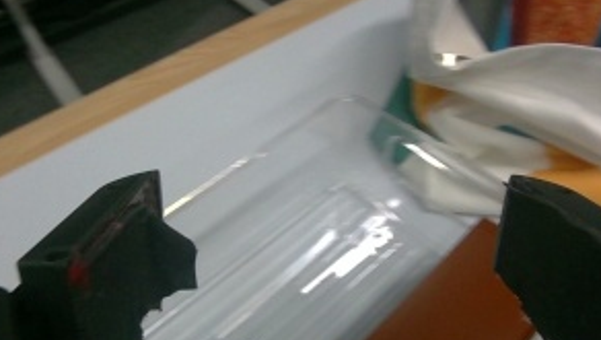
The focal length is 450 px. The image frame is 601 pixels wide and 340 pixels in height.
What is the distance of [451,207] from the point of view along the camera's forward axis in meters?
0.292

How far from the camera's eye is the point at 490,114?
0.287 metres

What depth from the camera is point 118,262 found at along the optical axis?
0.246 ft

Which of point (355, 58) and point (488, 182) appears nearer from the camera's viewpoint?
point (488, 182)

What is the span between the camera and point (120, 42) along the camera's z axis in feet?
5.342

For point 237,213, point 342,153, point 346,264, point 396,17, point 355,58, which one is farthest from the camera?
point 396,17

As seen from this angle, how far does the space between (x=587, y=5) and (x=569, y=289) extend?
12.10 inches

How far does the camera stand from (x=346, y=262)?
0.908 ft

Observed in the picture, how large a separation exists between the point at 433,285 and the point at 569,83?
0.149 meters

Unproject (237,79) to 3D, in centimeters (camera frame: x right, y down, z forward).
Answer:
(-5.7, -8.2, 40.8)

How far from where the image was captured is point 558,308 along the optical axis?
0.079 meters

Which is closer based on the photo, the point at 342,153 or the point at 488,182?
the point at 488,182

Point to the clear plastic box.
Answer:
[317,258]

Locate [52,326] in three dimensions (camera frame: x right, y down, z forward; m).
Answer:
(-0.037, 0.023, 0.064)

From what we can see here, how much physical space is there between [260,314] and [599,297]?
0.209 m

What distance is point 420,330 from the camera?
0.603 ft

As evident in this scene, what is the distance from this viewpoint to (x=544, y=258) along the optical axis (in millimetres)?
82

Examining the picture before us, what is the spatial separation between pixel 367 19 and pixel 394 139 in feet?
0.650
